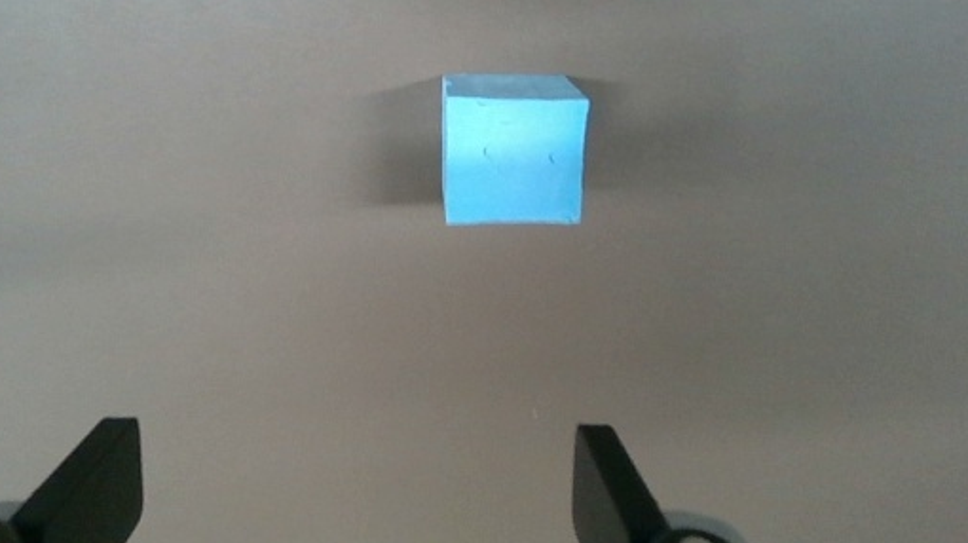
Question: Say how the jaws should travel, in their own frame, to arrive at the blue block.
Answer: right: 5.5 cm, up: 7.5 cm, forward: 15.6 cm

